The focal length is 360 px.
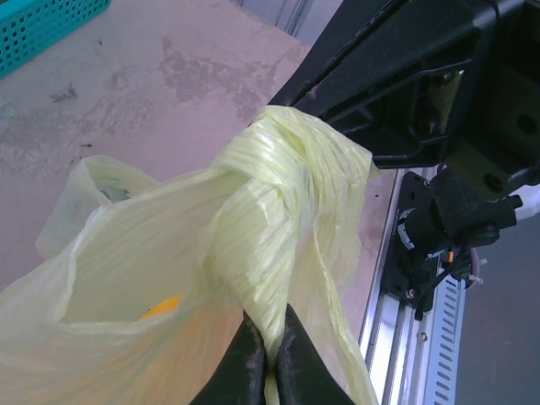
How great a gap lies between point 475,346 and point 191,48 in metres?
0.559

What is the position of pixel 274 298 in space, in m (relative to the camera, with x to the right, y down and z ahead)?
(0.001, 0.022, 0.083)

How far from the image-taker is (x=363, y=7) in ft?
0.356

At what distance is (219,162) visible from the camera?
102mm

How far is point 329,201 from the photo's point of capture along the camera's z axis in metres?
0.108

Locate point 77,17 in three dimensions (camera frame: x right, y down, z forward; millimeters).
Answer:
(-241, -233, 438)

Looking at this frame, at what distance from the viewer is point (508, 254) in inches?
21.75

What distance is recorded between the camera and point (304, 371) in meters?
0.064

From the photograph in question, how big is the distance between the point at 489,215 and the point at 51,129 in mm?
479

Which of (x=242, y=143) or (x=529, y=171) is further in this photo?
(x=529, y=171)

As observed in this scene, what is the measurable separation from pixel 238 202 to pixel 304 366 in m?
0.042

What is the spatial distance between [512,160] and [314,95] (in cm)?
7.2

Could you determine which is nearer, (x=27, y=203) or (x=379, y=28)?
(x=379, y=28)

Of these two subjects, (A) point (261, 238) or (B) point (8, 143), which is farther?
(B) point (8, 143)

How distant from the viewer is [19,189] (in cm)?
35.5

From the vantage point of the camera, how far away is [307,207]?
102 mm

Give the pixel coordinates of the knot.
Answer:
(281,167)

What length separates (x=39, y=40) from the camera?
0.404 metres
